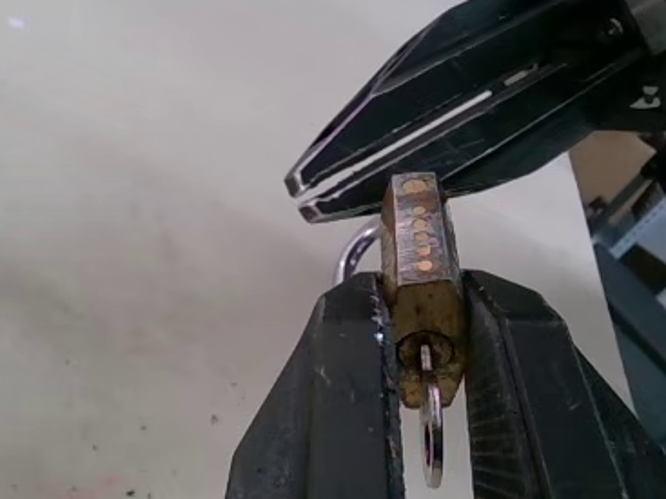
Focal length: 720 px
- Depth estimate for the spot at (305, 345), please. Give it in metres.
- 0.081 metres.
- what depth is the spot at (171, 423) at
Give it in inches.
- 6.8 inches.
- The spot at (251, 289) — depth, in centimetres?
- 21.7 centimetres.
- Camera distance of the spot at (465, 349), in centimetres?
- 9.1 centimetres.
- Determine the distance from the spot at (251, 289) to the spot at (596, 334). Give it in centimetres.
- 18.2 centimetres.
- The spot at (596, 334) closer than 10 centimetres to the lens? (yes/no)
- No.
